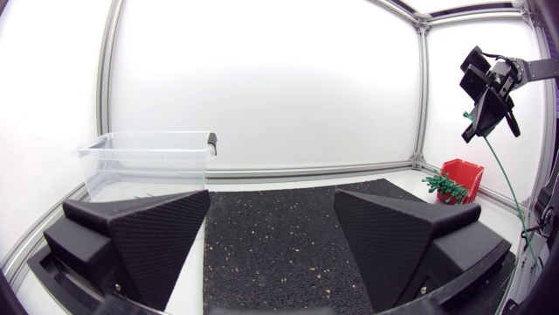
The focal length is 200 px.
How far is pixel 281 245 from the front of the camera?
312 millimetres

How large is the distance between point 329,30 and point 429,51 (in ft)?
1.995

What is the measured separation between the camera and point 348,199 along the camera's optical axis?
0.288ft

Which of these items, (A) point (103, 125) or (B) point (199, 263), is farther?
(A) point (103, 125)

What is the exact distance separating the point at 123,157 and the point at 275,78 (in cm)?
49.8

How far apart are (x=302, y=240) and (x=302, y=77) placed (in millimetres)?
502

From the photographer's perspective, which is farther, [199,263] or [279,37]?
[279,37]

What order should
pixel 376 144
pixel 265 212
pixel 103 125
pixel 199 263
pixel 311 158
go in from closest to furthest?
pixel 199 263, pixel 265 212, pixel 103 125, pixel 311 158, pixel 376 144

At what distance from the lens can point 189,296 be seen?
0.188m

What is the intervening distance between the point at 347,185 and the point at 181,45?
0.685m

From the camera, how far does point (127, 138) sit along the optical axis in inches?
15.21

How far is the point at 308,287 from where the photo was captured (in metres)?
0.216

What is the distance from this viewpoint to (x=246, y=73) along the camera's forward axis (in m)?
0.588

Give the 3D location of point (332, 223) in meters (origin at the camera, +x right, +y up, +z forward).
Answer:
(0.129, -0.171, 0.381)

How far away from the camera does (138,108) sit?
52.3 centimetres

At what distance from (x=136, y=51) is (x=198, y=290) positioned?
0.659 m

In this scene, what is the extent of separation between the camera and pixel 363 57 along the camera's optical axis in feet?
2.206

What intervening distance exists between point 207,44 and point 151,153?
1.414 feet

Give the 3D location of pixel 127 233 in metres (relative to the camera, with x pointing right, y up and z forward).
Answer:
(-0.041, -0.026, 0.042)

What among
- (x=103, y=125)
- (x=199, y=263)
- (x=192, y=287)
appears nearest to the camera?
(x=192, y=287)

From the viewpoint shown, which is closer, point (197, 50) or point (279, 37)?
point (197, 50)

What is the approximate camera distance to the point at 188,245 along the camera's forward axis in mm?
79

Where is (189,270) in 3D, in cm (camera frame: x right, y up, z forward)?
(-12.3, -19.5, 23.7)
